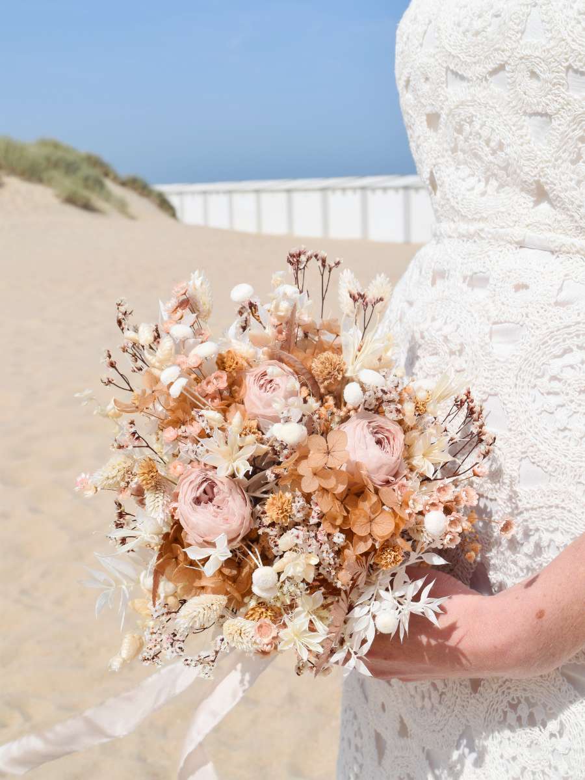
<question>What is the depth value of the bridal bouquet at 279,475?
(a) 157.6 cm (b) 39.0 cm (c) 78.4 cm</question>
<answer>(c) 78.4 cm</answer>
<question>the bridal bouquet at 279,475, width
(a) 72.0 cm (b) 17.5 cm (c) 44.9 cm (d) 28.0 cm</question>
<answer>(d) 28.0 cm</answer>
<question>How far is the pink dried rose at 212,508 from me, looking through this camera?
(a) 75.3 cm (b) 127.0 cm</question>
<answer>(a) 75.3 cm</answer>
